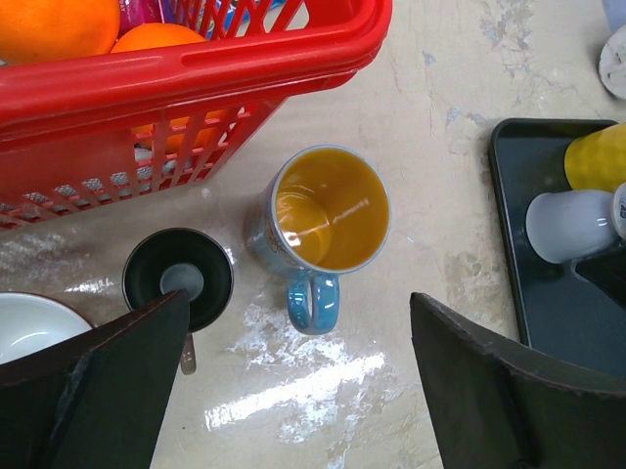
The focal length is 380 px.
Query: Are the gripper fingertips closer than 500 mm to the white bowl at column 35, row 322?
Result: yes
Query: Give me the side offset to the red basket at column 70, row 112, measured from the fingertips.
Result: 54 mm left
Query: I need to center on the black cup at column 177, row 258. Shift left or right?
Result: left
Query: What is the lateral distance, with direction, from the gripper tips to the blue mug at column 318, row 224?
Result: 8 mm right
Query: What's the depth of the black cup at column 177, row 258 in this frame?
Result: about 303 mm
